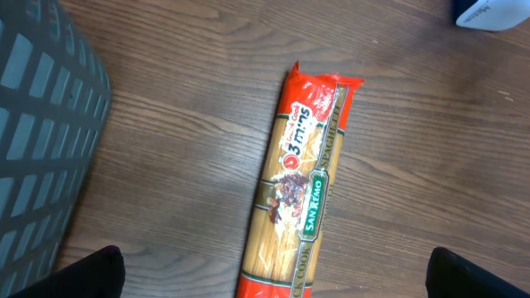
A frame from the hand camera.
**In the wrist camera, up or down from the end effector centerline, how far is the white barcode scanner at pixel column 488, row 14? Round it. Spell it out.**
up eight centimetres

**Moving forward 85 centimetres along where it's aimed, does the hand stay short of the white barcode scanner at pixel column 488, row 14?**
no

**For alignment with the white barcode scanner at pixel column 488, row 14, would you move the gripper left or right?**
right

